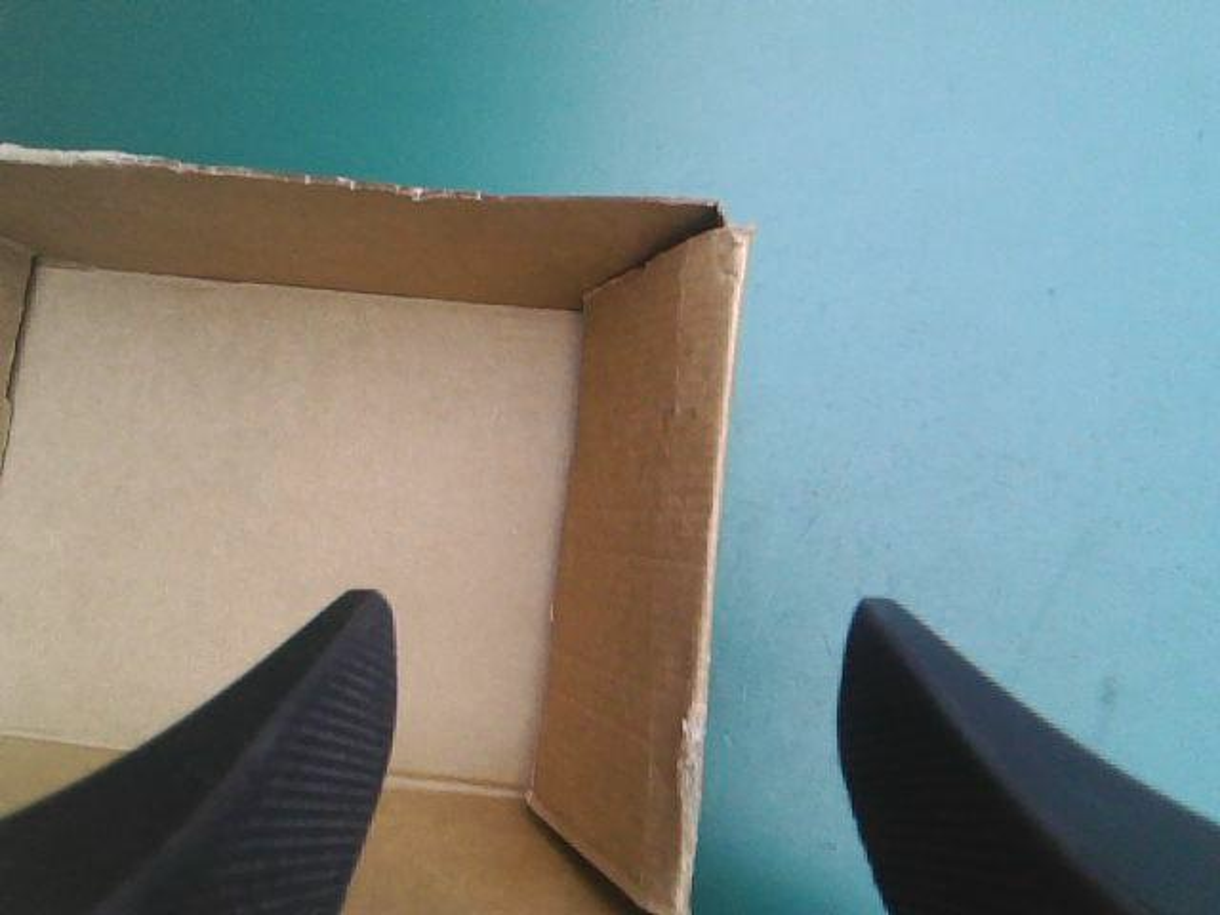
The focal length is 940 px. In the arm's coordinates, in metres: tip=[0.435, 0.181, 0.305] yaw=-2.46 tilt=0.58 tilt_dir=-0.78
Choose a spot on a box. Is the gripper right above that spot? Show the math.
Box: at (294, 391)
Where the gripper would land: (647, 632)
Gap right in the image ≈ -0.121 m
Gap up in the image ≈ 0.078 m
Image right, in the arm's axes = (cos(yaw), sin(yaw)) = (cos(-2.46), sin(-2.46)) = (-0.777, -0.630)
Image up, in the arm's axes = (-sin(yaw), cos(yaw)) = (0.630, -0.777)
Move = gap right × image right + gap up × image up = -0.121 × (-0.777, -0.630) + 0.078 × (0.630, -0.777) = (0.143, 0.016) m
Goal = tip + move = (0.435, 0.181) + (0.143, 0.016) = (0.578, 0.197) m
Distance to move = √(0.143² + 0.016²) = 0.144 m
Lined up (within 0.02 m)? 0.144 ≥ 0.02, so no
